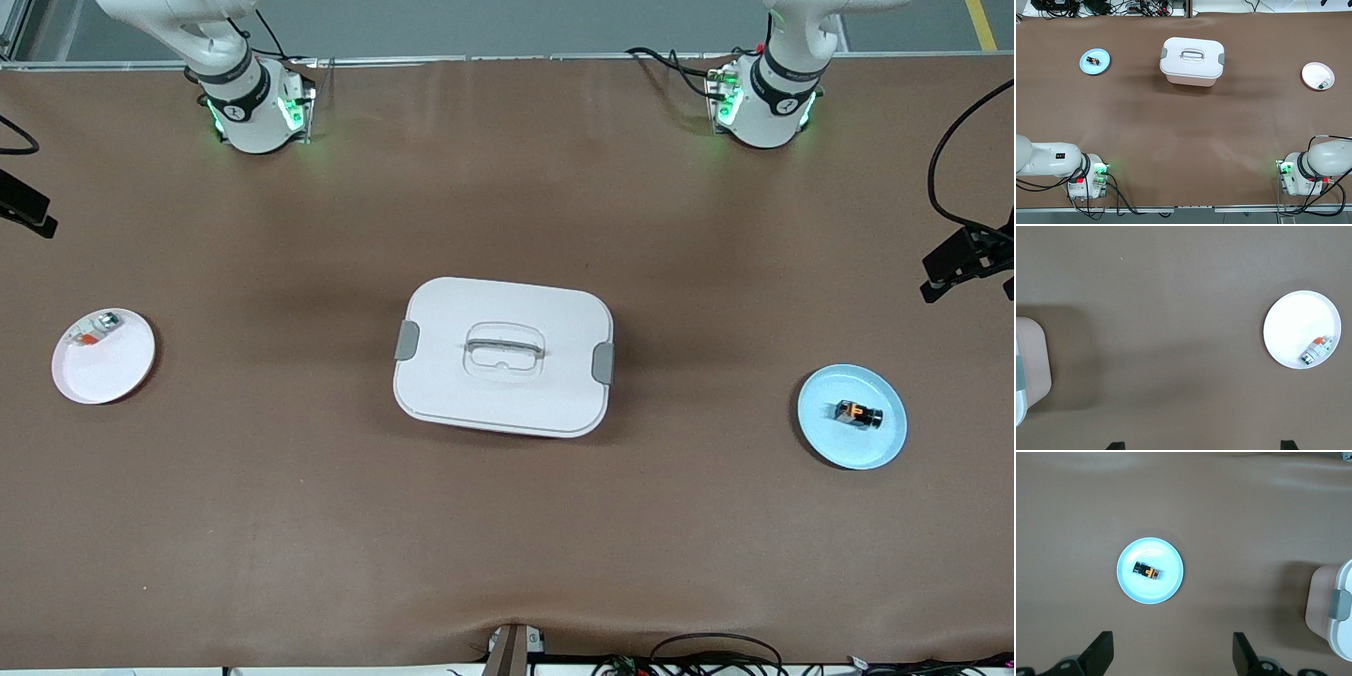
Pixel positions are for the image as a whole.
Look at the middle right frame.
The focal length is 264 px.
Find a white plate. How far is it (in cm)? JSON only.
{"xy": [1289, 325], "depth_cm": 62.3}
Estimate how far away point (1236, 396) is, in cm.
65.7
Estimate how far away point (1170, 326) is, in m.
0.620
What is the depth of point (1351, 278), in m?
0.614
